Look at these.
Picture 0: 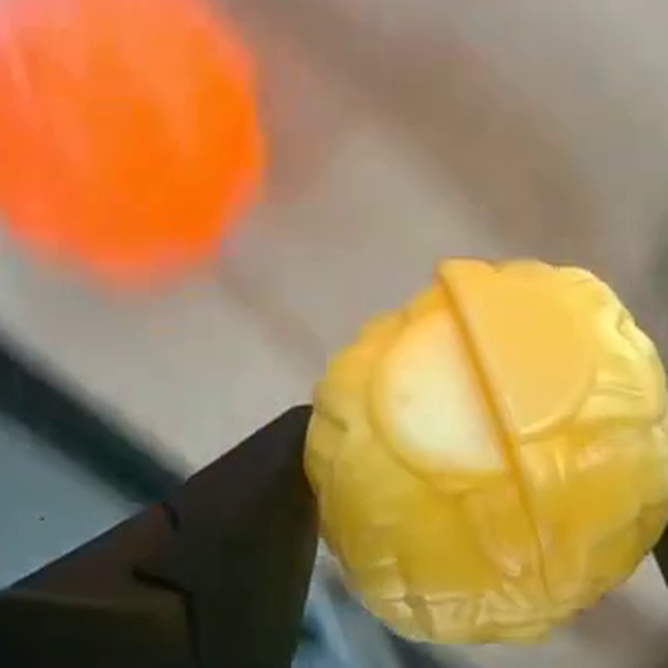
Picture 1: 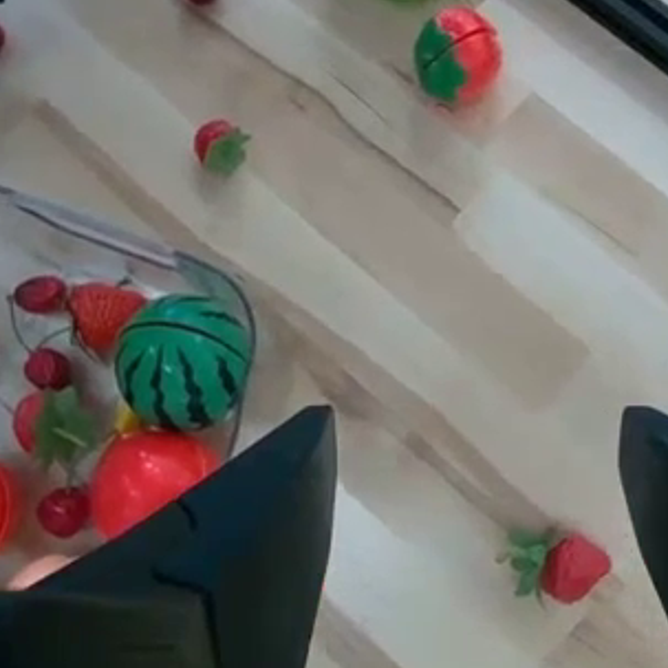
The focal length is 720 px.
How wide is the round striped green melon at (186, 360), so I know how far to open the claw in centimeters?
approximately 5.8 centimetres
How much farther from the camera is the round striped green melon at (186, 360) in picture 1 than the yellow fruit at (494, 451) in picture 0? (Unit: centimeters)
22.8 centimetres
